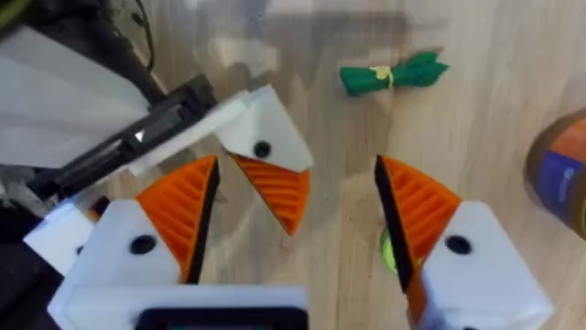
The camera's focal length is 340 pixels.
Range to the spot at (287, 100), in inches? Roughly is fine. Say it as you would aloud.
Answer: Fourteen inches.
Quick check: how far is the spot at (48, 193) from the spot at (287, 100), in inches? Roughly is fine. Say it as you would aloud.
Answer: Nine inches.
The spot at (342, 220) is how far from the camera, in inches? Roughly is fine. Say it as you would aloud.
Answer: Sixteen inches.
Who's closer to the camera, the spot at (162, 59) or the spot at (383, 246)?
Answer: The spot at (162, 59).
